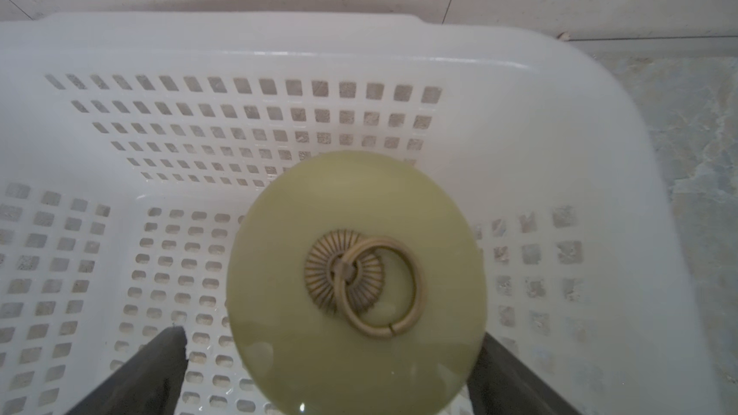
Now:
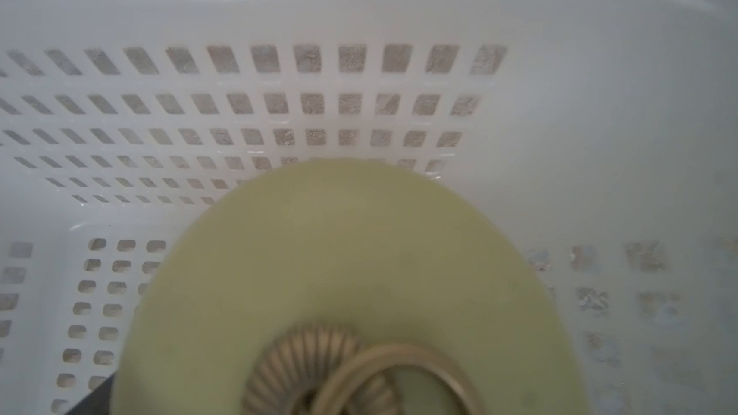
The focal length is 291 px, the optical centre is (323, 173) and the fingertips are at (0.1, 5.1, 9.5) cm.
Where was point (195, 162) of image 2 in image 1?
[238, 152]
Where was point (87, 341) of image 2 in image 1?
[146, 283]
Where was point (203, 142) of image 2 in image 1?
[246, 138]
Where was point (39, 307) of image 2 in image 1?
[112, 255]
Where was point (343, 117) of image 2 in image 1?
[342, 125]
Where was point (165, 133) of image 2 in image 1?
[221, 130]
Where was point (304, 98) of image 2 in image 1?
[317, 112]
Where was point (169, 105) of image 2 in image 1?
[228, 112]
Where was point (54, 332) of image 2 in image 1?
[122, 274]
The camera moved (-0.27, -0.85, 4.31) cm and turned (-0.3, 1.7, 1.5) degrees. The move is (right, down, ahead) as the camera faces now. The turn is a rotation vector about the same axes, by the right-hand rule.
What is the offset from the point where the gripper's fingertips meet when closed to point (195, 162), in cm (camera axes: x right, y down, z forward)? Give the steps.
Same point in image 1: (238, 152)
Lens distortion: small
Without the rotation = (238, 152) rotated by (0.3, -1.7, -1.5) degrees = (228, 153)
Parallax in x = 228 - 195 = 33 px
Pixels from centre = 228 - 323 = -95 px
Depth = (focal length * move right - pixels from centre * move ahead) / parallax = (291 * (-0.27) - (-95) * 4.31) / 33 = (-78.57 - (-409.45)) / 33 = 330.88 / 33 = 10.0 cm
Right of the camera = (x - centre x) * depth / focal length = (195 - 323) * 10.0 / 291 = -4.4 cm
Down from the camera = (y - centre y) * depth / focal length = (162 - 173) * 10.0 / 291 = -0.4 cm
From the fingertips = (right, down, depth) - fingertips = (-4.4, -0.4, 10.0) - (0.1, 5.1, 9.5) = (-4.5, -5.5, 0.5) cm
Would closing now pinch that exact spot? no
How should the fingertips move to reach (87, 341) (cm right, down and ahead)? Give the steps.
Same point in image 1: (146, 283)
Lens distortion: small
Without the rotation = (146, 283) rotated by (0.3, -1.7, -1.5) degrees = (137, 288)
Parallax in y = 288 - 341 = -53 px
Pixels from centre = 288 - 173 = 115 px
Depth = (focal length * move down - pixels from centre * move ahead) / parallax = (291 * (-0.85) - 115 * 4.31) / (-53) = (-247.35 - 495.65) / (-53) = -743 / (-53) = 14.0 cm
Right of the camera ≈ -11.4 cm
Down from the camera ≈ 7.5 cm
From the fingertips = (right, down, depth) - fingertips = (-11.4, 7.5, 14.0) - (0.1, 5.1, 9.5) = (-11.5, 2.4, 4.5) cm
Would closing now pinch that exact spot? no
